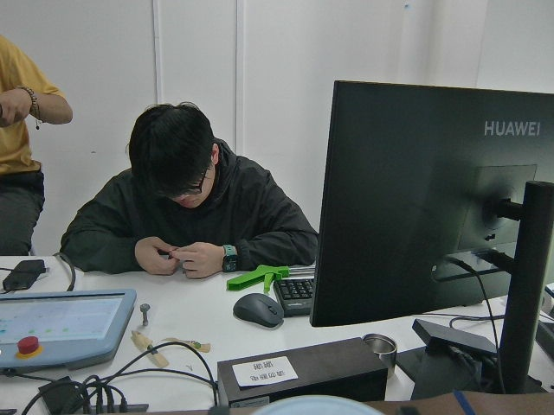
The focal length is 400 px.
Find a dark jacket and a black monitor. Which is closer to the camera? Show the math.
Dark jacket: at (186, 215), depth ≈ 109.7 cm
Black monitor: at (415, 199), depth ≈ 51.2 cm
Depths: 51.2 < 109.7
Closer to the camera: black monitor
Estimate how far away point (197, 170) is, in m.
0.944
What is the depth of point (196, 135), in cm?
93.9
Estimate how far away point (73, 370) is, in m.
0.631
